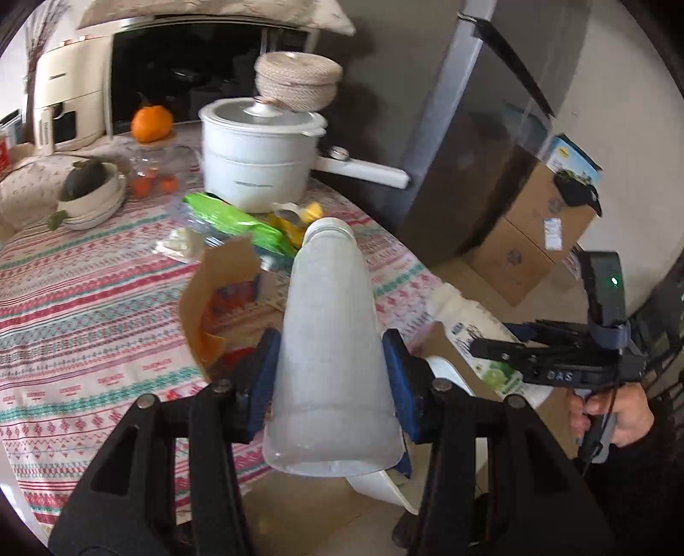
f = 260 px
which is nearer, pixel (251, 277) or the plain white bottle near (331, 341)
the plain white bottle near (331, 341)
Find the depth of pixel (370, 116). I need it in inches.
23.2 inches
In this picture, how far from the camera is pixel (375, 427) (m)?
0.076 metres
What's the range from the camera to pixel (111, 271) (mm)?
306 millimetres
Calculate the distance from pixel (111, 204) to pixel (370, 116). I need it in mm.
625 millimetres
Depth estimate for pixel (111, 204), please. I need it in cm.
35.2 centimetres
